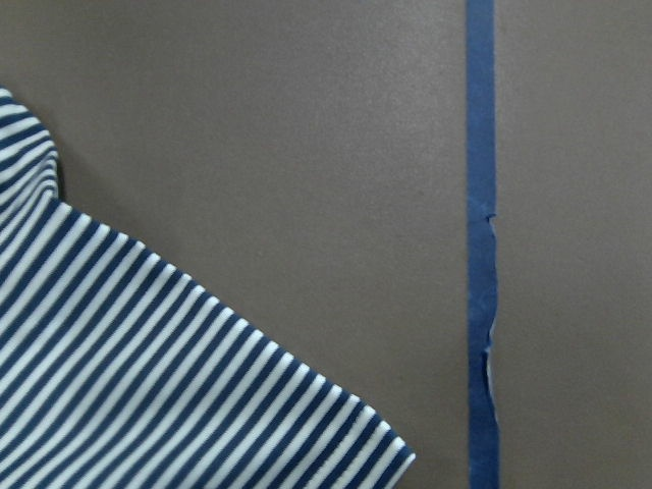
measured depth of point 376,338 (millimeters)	158
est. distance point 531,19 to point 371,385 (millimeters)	143
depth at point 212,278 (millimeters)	162
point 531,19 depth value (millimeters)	172
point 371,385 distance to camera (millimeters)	157
